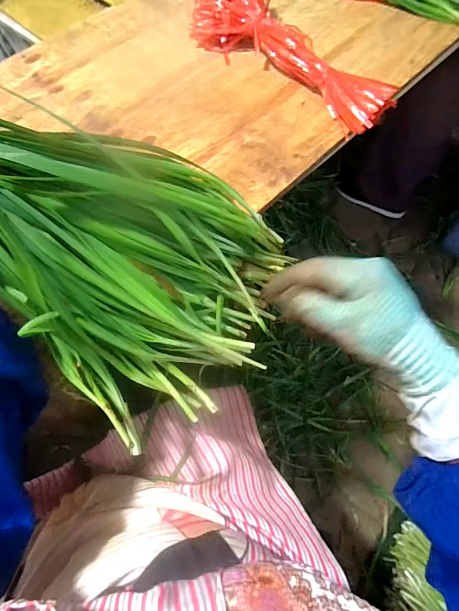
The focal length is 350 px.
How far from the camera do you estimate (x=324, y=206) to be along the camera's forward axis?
3.820 feet

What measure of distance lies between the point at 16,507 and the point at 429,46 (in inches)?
28.61

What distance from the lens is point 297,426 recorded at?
0.86 meters

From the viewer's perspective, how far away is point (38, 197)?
0.824 feet

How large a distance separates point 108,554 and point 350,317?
27.2 centimetres

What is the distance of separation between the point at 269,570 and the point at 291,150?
0.41 m

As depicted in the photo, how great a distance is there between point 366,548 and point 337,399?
1.009ft

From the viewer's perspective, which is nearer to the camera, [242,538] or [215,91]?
[242,538]

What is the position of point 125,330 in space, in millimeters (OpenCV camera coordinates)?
(-88, 20, 295)

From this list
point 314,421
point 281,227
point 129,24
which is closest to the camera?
point 129,24

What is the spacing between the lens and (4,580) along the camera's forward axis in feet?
0.74

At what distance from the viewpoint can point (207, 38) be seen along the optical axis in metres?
0.49

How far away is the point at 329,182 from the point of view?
118.1 centimetres

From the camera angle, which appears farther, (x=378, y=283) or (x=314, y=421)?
(x=314, y=421)

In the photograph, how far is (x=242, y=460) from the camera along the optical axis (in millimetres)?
418

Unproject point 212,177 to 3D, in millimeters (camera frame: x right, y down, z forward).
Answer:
(-16, -123, 331)

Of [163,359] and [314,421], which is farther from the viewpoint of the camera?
[314,421]

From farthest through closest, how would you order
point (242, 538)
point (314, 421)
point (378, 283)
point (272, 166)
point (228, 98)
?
point (314, 421) → point (228, 98) → point (272, 166) → point (242, 538) → point (378, 283)

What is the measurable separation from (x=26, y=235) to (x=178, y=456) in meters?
0.29

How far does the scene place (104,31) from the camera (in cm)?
52.4

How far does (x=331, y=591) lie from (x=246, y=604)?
0.06 metres

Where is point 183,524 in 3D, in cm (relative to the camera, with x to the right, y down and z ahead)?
(-4.2, 19.5, 32.1)

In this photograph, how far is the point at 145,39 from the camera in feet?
1.69
